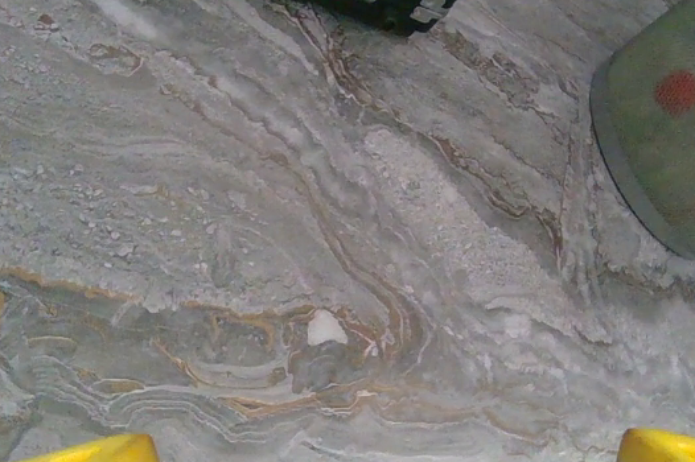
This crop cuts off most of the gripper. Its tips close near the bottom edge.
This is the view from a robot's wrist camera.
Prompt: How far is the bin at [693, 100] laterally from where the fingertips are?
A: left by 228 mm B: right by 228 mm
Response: B

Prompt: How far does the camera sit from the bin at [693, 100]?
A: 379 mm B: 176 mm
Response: A

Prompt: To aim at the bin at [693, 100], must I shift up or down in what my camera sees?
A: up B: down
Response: A

